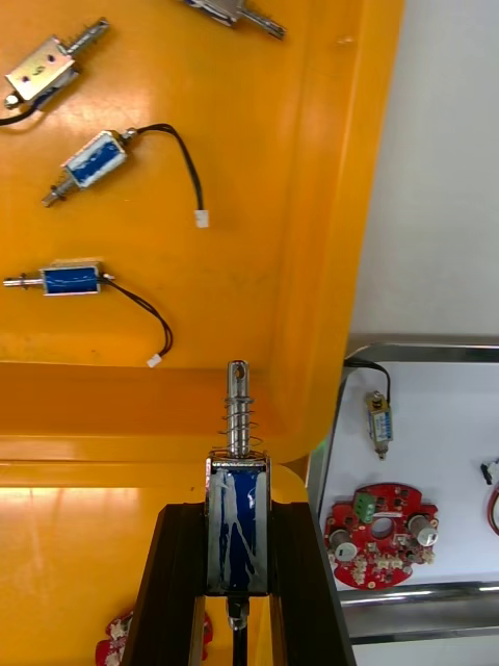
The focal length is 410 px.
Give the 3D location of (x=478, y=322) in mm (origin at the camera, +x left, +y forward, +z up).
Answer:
(-159, 269, 1)

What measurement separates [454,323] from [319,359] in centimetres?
13.1

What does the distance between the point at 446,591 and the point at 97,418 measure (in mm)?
338

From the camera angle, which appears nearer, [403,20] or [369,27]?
[369,27]

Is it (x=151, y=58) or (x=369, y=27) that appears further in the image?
(x=151, y=58)

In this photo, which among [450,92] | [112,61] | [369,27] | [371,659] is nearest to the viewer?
[369,27]

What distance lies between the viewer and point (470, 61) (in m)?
0.22

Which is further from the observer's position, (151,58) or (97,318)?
(97,318)

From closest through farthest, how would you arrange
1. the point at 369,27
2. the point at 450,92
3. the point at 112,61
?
the point at 369,27
the point at 112,61
the point at 450,92

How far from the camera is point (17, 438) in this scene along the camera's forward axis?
190 mm

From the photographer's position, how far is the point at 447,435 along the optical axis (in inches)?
11.63

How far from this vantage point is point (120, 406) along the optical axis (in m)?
0.22

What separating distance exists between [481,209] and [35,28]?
0.26 meters

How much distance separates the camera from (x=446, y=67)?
21.7cm

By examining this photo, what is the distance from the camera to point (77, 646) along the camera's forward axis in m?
0.33

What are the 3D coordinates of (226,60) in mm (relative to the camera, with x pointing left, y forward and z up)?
(7, 204, 132)

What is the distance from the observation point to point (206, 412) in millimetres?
218

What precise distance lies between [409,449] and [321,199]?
205 millimetres

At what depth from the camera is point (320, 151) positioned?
186 mm

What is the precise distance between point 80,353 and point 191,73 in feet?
0.55

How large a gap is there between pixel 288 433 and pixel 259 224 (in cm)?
11.6

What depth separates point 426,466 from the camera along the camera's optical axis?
0.995ft

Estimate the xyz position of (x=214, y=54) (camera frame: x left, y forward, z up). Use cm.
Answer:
(1.2, 20.2, 13.4)
